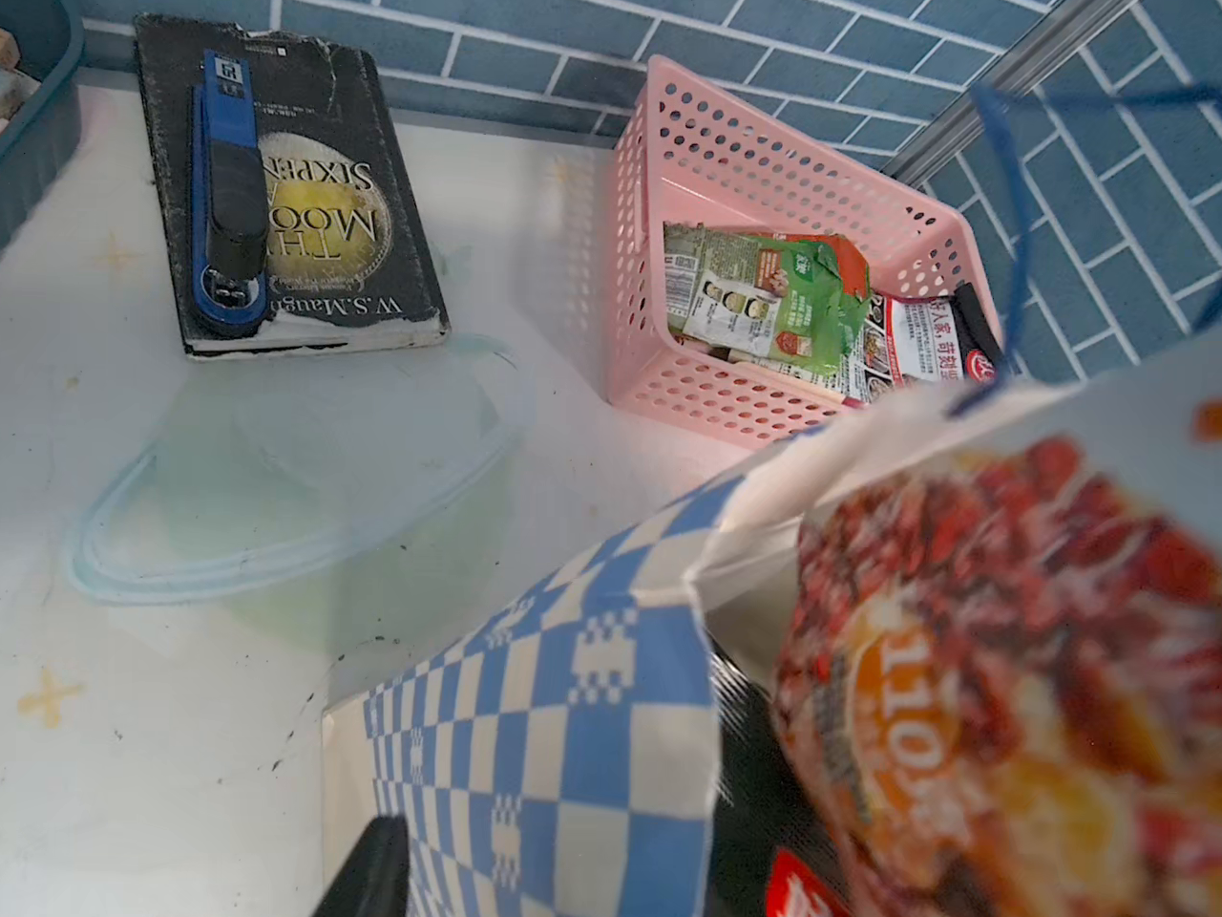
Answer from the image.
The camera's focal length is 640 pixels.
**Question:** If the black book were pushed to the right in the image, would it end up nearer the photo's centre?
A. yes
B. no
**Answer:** A

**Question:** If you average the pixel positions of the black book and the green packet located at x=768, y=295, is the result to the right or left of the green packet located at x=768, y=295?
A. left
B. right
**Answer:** A

